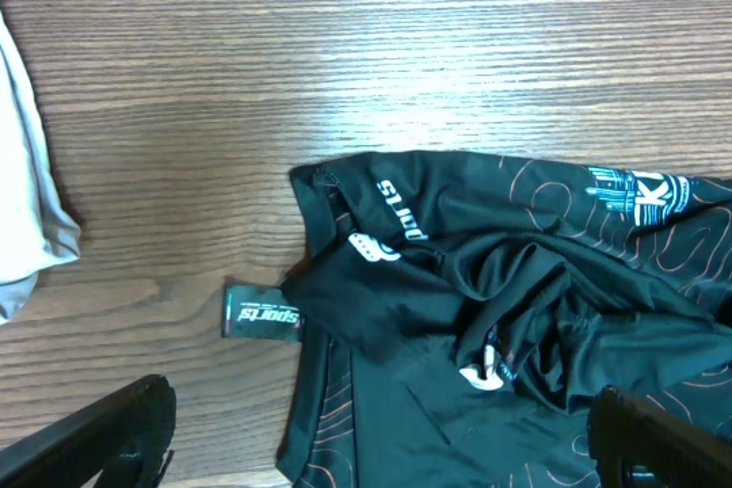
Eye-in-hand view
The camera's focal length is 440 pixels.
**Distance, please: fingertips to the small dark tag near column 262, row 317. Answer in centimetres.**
Approx. 16.5 cm.

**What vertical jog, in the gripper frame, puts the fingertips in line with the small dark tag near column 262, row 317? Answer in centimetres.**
Down: 7.2 cm.

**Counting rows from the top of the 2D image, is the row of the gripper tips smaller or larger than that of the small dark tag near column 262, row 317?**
Larger.

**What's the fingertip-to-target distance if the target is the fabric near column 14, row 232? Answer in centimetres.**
Approx. 19.0 cm.

